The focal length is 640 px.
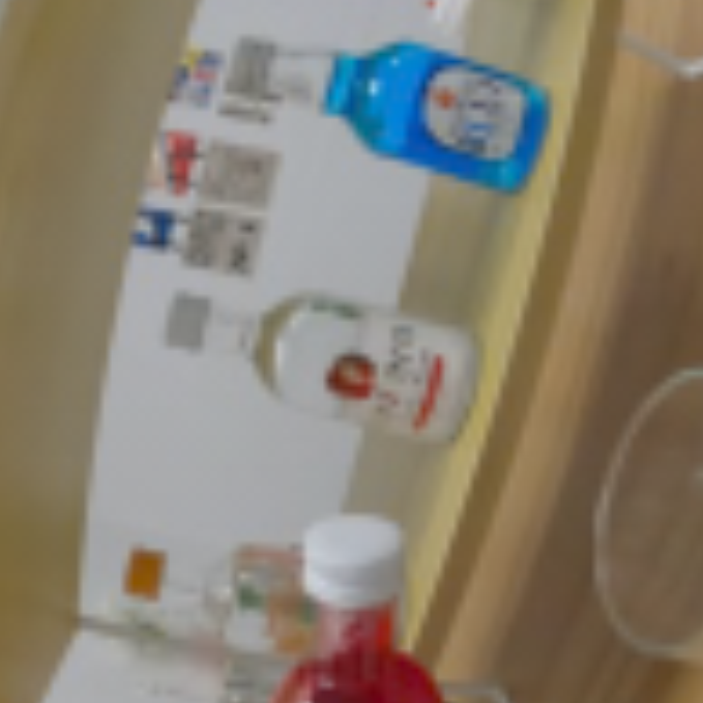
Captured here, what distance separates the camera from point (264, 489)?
6.858ft

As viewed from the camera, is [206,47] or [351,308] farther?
[206,47]

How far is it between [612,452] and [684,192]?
0.177 meters

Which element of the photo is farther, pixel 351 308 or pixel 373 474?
pixel 373 474

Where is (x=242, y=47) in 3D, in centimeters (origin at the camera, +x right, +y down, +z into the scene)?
(-3.4, -9.8, 18.5)

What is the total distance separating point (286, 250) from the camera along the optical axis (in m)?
1.979

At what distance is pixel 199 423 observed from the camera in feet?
6.687

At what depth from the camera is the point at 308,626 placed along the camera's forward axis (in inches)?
7.64

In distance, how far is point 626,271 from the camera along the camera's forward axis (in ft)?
1.372

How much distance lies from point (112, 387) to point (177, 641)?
1.743m

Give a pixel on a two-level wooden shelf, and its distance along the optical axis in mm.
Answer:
[39,286], 220 mm

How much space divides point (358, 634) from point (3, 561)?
0.656 feet

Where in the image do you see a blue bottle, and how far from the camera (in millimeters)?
(445,112), 177 millimeters

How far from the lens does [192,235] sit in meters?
1.947

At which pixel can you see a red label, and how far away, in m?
[373,365], 0.189 m

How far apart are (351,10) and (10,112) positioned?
6.619 feet

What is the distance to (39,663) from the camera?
0.286 meters

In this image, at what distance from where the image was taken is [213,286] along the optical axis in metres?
1.975

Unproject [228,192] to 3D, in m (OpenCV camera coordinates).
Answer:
(-0.385, -0.509, 1.935)

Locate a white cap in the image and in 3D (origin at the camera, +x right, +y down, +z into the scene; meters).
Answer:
(351, 561), at (0.000, 0.031, 0.089)

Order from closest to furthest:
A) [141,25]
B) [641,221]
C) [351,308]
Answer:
[351,308]
[141,25]
[641,221]
